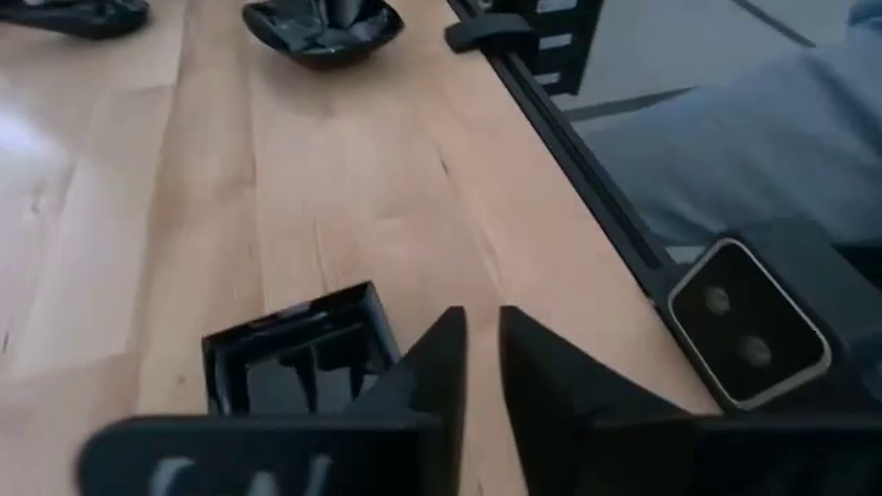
Operator: Q: fingertip offset to the square mini plate at pixel <298, 361> in gripper frame?
Robot: left: 6.1 centimetres; down: 3.3 centimetres; forward: 3.6 centimetres
